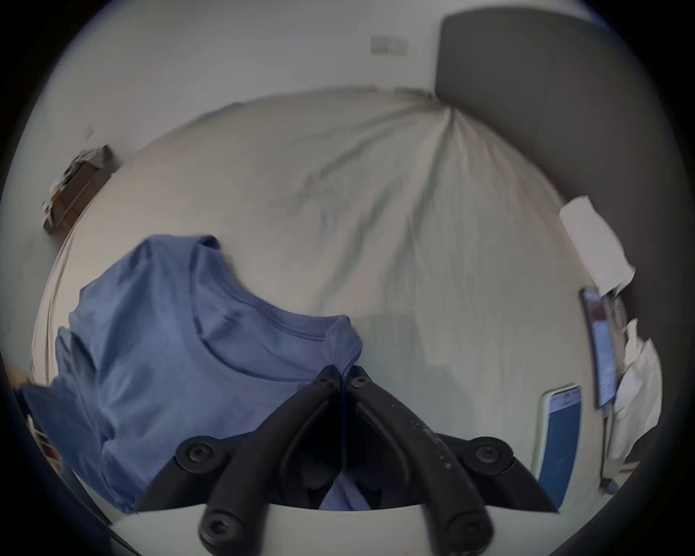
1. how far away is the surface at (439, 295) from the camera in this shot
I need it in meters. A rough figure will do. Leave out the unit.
0.15
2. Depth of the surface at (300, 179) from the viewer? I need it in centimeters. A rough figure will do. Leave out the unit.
24
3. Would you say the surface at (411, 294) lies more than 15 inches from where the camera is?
nope
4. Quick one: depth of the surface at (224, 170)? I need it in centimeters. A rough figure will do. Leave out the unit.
28
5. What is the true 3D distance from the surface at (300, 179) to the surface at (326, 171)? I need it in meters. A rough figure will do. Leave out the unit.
0.04
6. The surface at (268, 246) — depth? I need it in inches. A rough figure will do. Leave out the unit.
7
